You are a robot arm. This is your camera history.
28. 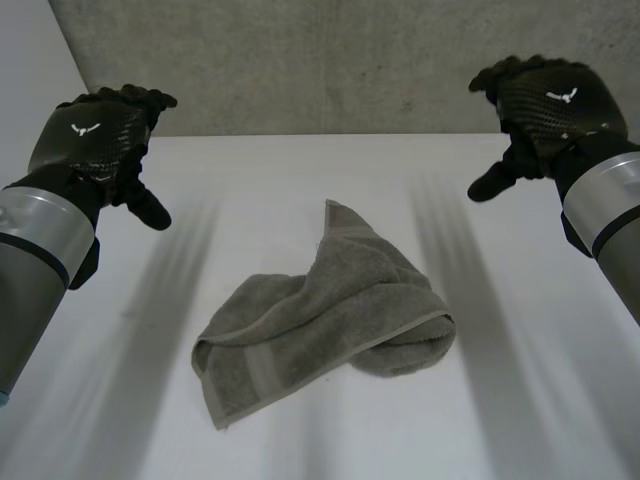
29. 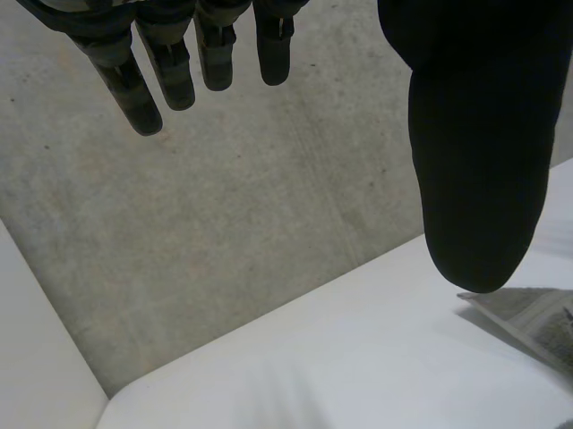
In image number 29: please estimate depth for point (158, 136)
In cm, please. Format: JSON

{"answer_cm": 66.0}

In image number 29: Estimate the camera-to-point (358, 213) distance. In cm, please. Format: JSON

{"answer_cm": 75.6}

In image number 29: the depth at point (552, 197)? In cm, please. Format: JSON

{"answer_cm": 68.6}

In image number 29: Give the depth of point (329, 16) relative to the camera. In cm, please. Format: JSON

{"answer_cm": 70.2}

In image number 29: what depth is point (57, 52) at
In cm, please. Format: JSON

{"answer_cm": 61.2}

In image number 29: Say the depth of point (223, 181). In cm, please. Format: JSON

{"answer_cm": 69.3}

